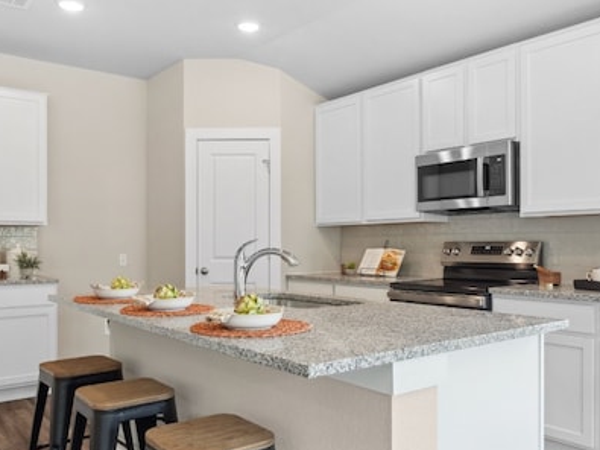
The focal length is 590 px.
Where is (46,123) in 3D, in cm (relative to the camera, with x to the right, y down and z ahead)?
(-205, -81, 484)

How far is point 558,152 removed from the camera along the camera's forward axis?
11.2 ft

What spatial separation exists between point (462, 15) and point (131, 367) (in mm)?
2888

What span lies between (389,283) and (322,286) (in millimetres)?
637

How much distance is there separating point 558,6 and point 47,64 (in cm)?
394

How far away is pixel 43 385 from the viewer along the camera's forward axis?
108 inches

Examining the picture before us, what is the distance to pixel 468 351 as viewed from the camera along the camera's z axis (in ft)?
5.93

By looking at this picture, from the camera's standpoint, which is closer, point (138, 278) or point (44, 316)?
point (44, 316)

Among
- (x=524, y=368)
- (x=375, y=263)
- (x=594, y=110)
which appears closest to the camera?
(x=524, y=368)

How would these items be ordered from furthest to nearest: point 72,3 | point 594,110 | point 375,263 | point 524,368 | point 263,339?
point 375,263 > point 72,3 > point 594,110 > point 524,368 > point 263,339

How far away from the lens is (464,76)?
13.0ft

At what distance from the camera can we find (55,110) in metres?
5.06

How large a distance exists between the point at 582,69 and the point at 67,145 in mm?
4004

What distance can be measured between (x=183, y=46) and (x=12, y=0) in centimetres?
125

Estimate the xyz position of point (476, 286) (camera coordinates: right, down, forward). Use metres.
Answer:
(1.11, 0.39, 3.70)

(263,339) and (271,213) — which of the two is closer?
(263,339)

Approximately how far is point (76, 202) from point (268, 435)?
3.96 meters

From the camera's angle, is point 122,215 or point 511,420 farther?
point 122,215

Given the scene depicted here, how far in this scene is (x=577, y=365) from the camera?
118 inches

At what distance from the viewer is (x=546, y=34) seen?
359cm

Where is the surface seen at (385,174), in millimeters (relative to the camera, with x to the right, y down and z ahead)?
(655, -388, 4560)

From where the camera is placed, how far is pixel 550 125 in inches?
136

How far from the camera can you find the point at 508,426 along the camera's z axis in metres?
1.91
